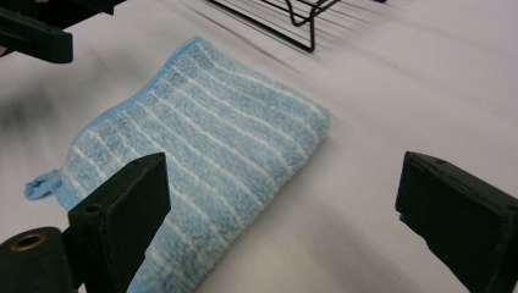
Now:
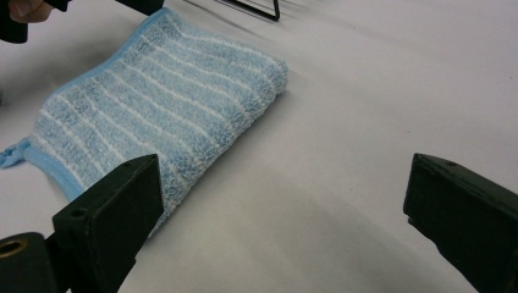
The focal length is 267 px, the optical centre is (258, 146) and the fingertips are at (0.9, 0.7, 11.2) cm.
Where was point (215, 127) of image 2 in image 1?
[258, 183]
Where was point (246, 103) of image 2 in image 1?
[289, 156]
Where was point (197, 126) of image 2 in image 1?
[238, 180]
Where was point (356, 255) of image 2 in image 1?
out of view
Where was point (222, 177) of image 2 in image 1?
[262, 233]
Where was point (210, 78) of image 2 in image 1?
[249, 122]
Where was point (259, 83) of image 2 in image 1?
[302, 134]
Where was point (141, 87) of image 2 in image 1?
[174, 125]
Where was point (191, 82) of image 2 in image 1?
[228, 125]
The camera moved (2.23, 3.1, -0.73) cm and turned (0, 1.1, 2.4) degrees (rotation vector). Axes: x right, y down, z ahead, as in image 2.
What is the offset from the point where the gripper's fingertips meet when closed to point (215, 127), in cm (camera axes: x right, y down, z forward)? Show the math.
Same point in image 1: (258, 183)
Lens distortion: small
With the camera's turn undone = (258, 183) rotated by (0, -1.1, -2.4) degrees = (254, 183)
Parallax in y = 183 − 127 = 56 px
Pixels from centre = 183 − 146 = 37 px
Depth = (focal length × move down − pixels from centre × move ahead) / parallax = (267 × 3.1 − 37 × (-0.73)) / 56 = (827.7 − (-27.01)) / 56 = 854.71 / 56 = 15.3 cm
Right of the camera = (x − centre x) × depth / focal length = (215 − 258) × 15.3 / 267 = -2.5 cm
Down from the camera = (y − centre y) × depth / focal length = (127 − 146) × 15.3 / 267 = -1.1 cm
From the fingertips = (right, down, depth) − fingertips = (-2.5, -1.1, 15.3) − (0.9, 0.7, 11.2) = (-3.4, -1.8, 4.1) cm
Would closing now pinch that exact spot? no
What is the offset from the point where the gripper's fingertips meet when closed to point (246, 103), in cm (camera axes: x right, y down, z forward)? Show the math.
Same point in image 1: (289, 156)
Lens distortion: small
With the camera's turn undone = (289, 156) rotated by (0, -1.1, -2.4) degrees = (284, 155)
Parallax in y = 155 − 103 = 52 px
Pixels from centre = 155 − 146 = 9 px
Depth = (focal length × move down − pixels from centre × move ahead) / parallax = (267 × 3.1 − 9 × (-0.73)) / 52 = (827.7 − (-6.57)) / 52 = 834.27 / 52 = 16.0 cm
Right of the camera = (x − centre x) × depth / focal length = (246 − 258) × 16.0 / 267 = -0.7 cm
Down from the camera = (y − centre y) × depth / focal length = (103 − 146) × 16.0 / 267 = -2.6 cm
From the fingertips = (right, down, depth) − fingertips = (-0.7, -2.6, 16.0) − (0.9, 0.7, 11.2) = (-1.6, -3.3, 4.8) cm
Would closing now pinch that exact spot? no
